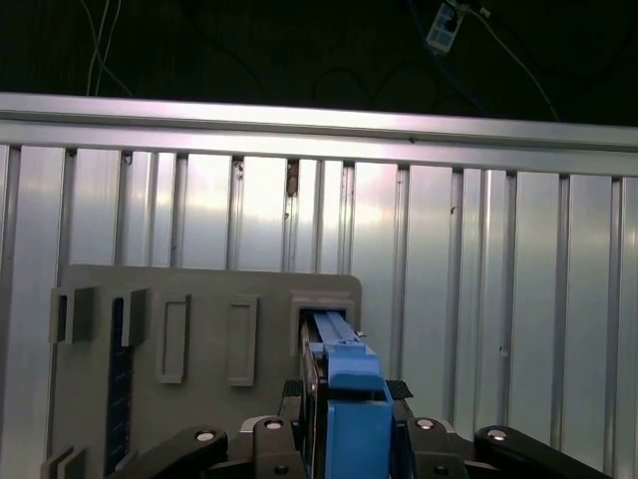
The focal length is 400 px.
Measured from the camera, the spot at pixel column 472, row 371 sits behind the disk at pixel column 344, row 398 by 16.0 cm.
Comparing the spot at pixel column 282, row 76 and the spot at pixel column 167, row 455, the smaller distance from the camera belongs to the spot at pixel column 167, row 455.
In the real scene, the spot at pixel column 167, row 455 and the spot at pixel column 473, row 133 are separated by 27.4 cm, point to point.
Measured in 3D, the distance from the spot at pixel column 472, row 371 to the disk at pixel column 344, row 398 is 19.5 cm.
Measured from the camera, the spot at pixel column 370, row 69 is 111.8 cm away.
